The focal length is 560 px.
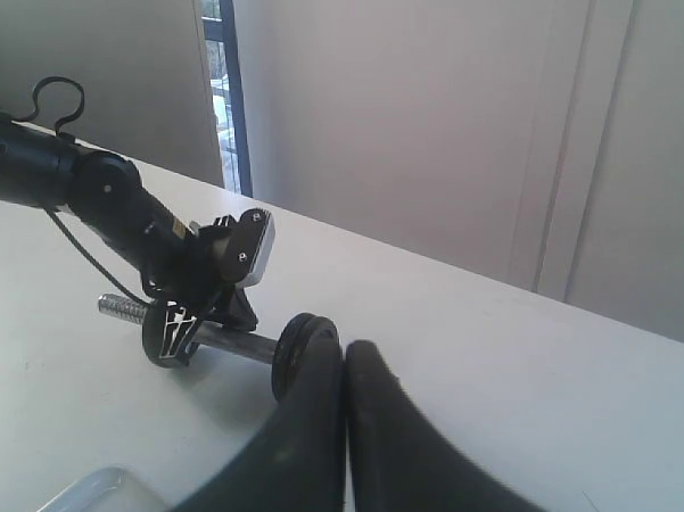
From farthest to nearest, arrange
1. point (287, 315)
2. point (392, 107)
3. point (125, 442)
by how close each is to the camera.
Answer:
point (392, 107)
point (287, 315)
point (125, 442)

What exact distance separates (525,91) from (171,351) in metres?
0.782

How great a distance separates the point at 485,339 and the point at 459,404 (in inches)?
4.23

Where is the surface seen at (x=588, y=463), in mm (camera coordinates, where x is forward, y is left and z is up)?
(502, -213, -179)

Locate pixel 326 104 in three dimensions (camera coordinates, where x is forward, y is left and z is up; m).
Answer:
(1.287, 0.037, 0.353)

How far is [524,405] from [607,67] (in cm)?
63.3

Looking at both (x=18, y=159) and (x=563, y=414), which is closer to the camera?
(x=18, y=159)

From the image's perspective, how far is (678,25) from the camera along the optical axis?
83.7cm

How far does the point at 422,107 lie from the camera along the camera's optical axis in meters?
1.146

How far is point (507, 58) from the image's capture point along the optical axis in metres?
1.004

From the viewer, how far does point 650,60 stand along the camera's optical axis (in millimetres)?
879

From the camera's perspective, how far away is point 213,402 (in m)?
0.566

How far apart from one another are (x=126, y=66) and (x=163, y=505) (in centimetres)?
134.0

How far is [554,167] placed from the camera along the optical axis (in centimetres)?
105.0

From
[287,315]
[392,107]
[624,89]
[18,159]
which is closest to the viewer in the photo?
[18,159]

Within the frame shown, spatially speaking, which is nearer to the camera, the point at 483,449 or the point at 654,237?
the point at 483,449

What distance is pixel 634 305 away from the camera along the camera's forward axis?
1.096 meters

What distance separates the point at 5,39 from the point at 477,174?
1.581 m

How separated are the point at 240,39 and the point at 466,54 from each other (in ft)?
1.902

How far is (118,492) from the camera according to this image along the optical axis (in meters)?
0.483

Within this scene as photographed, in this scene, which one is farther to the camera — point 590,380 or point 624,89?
point 624,89

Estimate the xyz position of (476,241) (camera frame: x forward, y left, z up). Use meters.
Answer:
(1.231, -0.293, 0.032)

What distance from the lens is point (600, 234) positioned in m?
1.063
